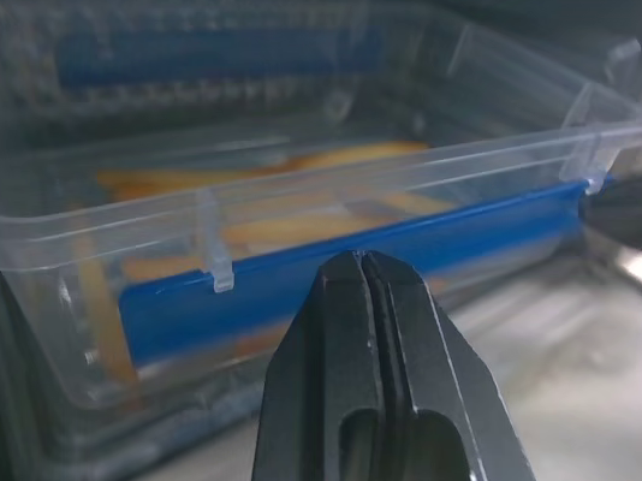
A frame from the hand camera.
How far is the spot at column 71, row 242 located from the spot at column 636, row 129? Report lengths in mm.
208 mm.

Which object, the spot at column 105, row 459 or the spot at column 596, row 255, has more distance to the camera?
The spot at column 596, row 255.

What's the distance to the spot at column 636, row 129 from the camera position? Report lengths in mm.
190 mm.

Depth reading at the spot at column 71, row 242? Report lengths in mm.
94 mm.

Which one is farther, camera-wise: the spot at column 106, row 370 or the spot at column 388, row 350?
The spot at column 106, row 370.

how far away is the spot at column 541, row 328 from the camera in this shot
Report lengths in mm.
215 mm.

How far off is the spot at column 106, row 370 from the spot at column 105, row 459? Report lengths in mm.
25 mm.

how far the spot at column 388, row 350 from the spot at column 596, row 255
Report lengths in mm.
220 mm.

